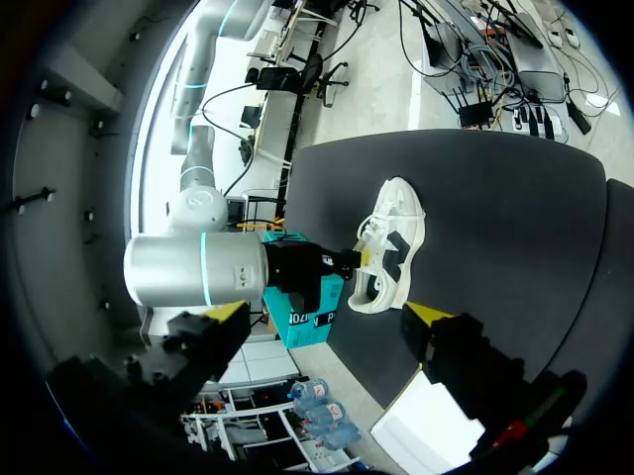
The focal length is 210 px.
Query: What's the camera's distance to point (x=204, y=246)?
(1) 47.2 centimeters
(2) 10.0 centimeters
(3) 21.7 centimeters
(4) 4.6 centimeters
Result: 3
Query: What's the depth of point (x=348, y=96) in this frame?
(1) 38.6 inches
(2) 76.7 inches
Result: 2
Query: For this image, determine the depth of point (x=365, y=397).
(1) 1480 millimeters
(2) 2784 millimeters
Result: 1
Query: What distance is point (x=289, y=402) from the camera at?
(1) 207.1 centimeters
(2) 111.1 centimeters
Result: 1
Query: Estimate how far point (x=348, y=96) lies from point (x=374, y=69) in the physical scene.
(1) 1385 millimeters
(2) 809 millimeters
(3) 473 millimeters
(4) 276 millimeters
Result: 3
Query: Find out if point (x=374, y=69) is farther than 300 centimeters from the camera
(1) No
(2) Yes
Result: 1
